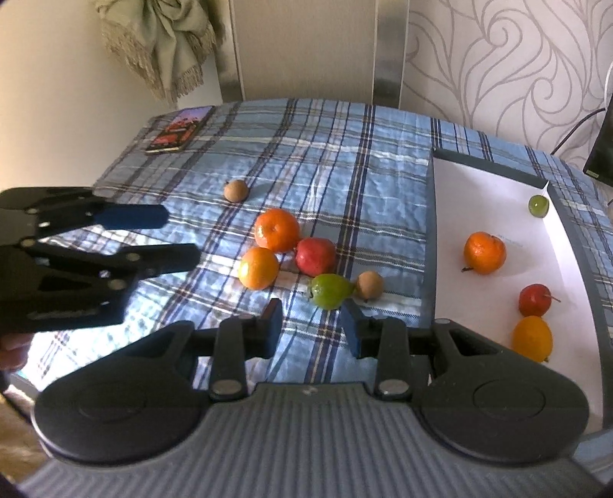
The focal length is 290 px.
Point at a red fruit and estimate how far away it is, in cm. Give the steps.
Pixel: (316, 254)
Opposite edges: (295, 257), (335, 257)
Size in pixels = 335 - 295 = 40 px
Actual size ≈ 3.1 cm
Depth = focal length · actual size / size in pixels = 290 · 3.1 / 40 = 22.5 cm
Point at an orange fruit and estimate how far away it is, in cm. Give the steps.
Pixel: (277, 229)
Opposite edges: (254, 230), (299, 230)
Size in pixels = 299 - 254 = 45 px
Actual size ≈ 3.9 cm
Depth = focal length · actual size / size in pixels = 290 · 3.9 / 45 = 25.1 cm
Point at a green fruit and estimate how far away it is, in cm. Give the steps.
Pixel: (328, 289)
Opposite edges: (317, 306), (339, 276)
Size in pixels = √((339 - 317)² + (306 - 276)²) = 37 px
Actual size ≈ 2.8 cm
Depth = focal length · actual size / size in pixels = 290 · 2.8 / 37 = 21.9 cm
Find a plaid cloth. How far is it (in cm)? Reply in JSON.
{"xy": [345, 166], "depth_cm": 34.1}
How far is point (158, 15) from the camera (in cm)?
35.2
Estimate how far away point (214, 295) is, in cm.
22.3
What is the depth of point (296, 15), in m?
0.414
